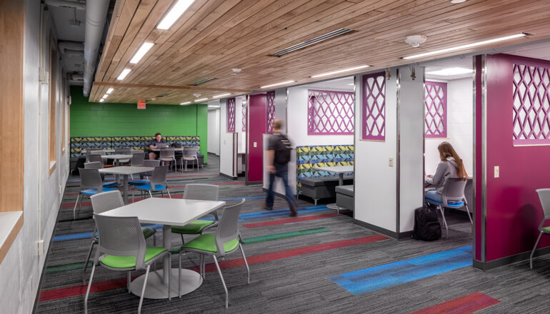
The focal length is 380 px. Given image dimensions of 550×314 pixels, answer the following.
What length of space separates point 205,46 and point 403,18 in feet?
7.11

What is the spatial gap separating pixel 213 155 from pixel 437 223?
57.4ft

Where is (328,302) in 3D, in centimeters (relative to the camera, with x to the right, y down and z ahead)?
(49, 135, 351)

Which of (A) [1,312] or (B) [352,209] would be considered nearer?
(A) [1,312]

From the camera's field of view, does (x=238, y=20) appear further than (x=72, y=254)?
No

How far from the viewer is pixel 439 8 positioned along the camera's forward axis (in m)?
2.79

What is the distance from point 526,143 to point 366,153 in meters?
2.15

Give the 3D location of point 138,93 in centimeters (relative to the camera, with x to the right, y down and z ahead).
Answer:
(-376, -175, 1052)

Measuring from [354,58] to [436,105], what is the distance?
3.55 metres

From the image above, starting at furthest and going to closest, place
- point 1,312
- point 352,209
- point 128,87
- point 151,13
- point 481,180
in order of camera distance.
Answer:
point 128,87, point 352,209, point 481,180, point 151,13, point 1,312

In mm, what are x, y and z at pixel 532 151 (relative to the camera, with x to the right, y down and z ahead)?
(3206, -67, 4738)

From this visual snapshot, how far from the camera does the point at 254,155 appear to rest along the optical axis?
10.6m

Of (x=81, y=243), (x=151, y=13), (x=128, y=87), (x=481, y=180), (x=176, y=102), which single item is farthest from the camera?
(x=176, y=102)

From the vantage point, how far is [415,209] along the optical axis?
5.65 m

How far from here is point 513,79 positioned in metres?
4.67

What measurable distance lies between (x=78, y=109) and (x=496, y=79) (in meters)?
14.1

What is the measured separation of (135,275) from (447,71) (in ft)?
18.9

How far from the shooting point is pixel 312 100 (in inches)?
381

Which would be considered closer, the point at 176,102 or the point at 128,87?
the point at 128,87

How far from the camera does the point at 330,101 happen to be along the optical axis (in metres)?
9.88

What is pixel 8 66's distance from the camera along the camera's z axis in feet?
8.26

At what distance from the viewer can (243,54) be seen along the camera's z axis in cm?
473

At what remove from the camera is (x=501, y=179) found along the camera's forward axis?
447 centimetres
